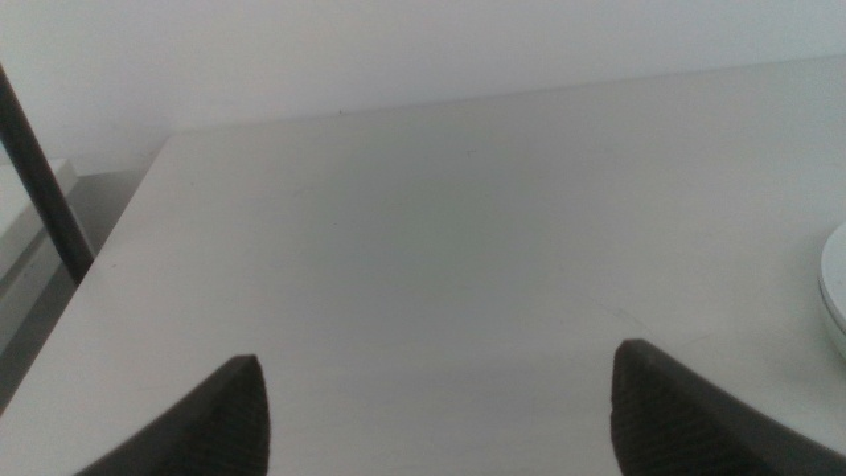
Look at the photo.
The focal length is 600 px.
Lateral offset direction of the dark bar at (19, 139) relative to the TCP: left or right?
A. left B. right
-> A.
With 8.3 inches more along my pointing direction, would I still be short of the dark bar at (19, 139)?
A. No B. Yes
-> B.
